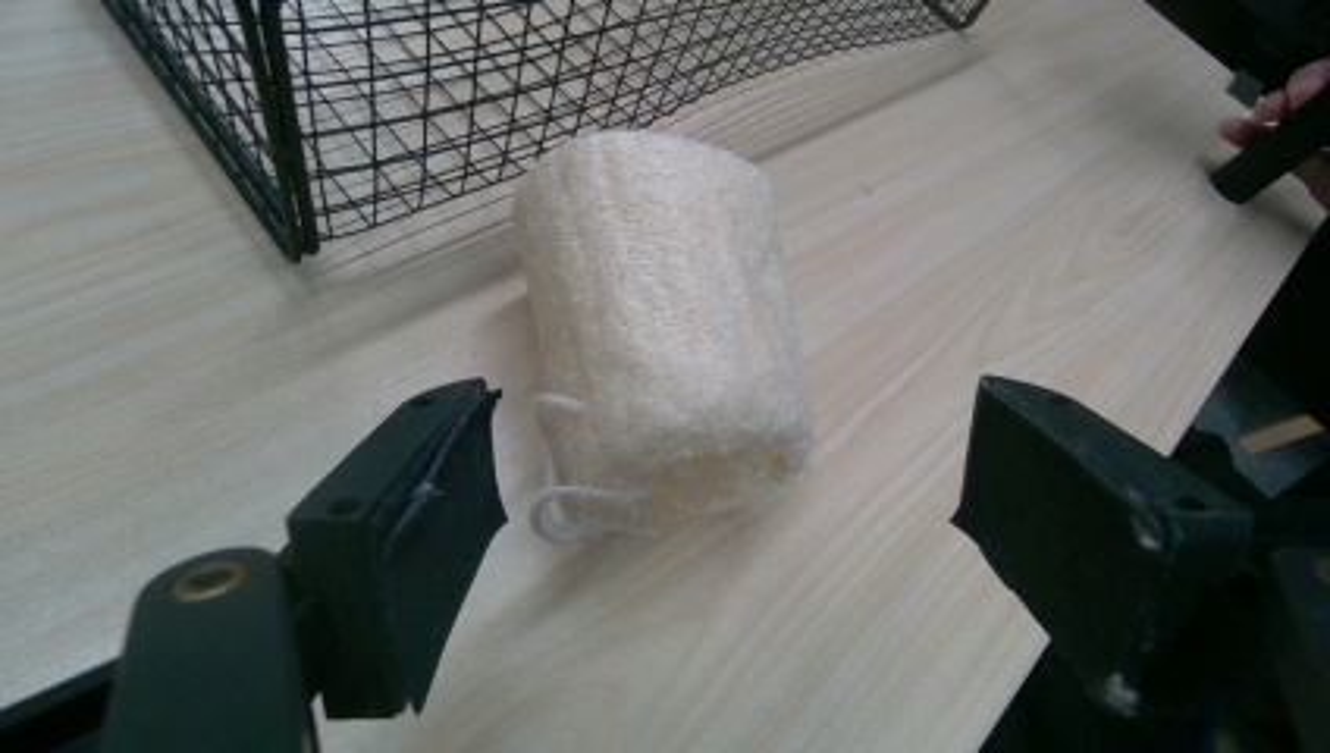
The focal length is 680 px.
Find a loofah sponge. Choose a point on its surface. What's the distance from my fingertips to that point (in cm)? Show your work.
Where the fingertips would meet: pixel (723, 422), depth ≈ 11.4 cm
Loofah sponge: pixel (672, 406), depth ≈ 12.9 cm
Ahead = object depth − fingertip depth = 12.9 − 11.4 = 1.5 cm
Right of the fingertips ≈ -0.8 cm
Down from the fingertips ≈ -0.2 cm
Total distance = √(ahead² + right² + down²) = √(1.5² + (-0.8)² + (-0.2)²) = 1.7 cm
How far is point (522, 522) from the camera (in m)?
0.17
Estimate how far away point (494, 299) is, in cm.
19.6
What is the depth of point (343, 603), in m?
0.07
